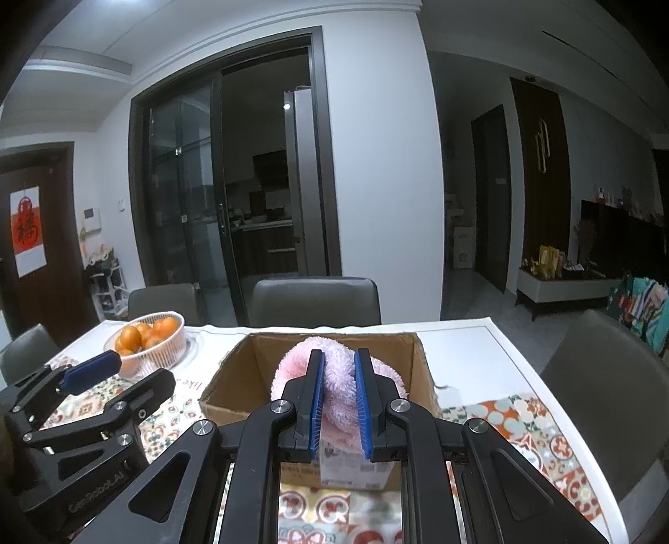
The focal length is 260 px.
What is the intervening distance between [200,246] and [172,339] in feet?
4.354

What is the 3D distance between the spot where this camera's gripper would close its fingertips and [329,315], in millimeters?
548

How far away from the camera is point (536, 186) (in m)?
1.722

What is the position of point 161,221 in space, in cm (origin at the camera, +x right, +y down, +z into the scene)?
(-133.8, -50.3, 157.3)

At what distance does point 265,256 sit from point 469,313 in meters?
2.622

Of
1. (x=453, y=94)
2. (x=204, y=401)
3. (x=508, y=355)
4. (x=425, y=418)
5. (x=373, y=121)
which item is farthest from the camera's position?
(x=453, y=94)

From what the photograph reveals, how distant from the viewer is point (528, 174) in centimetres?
170.9

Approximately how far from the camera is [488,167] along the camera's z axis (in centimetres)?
248.1

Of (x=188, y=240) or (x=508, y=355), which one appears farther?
(x=188, y=240)

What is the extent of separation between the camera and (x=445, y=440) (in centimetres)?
6.4

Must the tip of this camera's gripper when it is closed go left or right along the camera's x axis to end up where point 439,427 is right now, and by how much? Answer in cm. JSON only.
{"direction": "right", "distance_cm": 3.1}

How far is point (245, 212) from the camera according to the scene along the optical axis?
11.868ft

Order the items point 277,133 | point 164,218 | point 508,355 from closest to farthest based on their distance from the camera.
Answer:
point 508,355
point 164,218
point 277,133

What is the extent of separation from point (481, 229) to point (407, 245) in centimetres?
223.2

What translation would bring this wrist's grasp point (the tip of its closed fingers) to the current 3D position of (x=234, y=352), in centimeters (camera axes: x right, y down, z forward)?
(-13.2, 4.5, 17.1)

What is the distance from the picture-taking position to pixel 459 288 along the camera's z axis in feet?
8.777

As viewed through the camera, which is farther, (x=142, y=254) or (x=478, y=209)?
(x=478, y=209)

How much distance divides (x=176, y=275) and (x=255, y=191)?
222.3 cm

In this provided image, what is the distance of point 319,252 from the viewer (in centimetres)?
155.8

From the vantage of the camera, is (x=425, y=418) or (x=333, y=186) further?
(x=333, y=186)

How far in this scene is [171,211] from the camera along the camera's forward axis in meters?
1.539

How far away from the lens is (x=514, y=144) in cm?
177.0

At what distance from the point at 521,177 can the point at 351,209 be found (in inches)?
71.36

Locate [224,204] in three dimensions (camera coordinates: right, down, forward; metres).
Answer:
(-0.724, -0.535, 1.471)

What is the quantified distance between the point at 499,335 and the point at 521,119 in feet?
7.659

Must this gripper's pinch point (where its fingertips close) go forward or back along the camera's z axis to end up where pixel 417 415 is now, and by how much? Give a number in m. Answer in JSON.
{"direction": "back", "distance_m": 0.057}

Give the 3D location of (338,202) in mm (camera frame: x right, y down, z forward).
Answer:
(-2, -459, 1325)
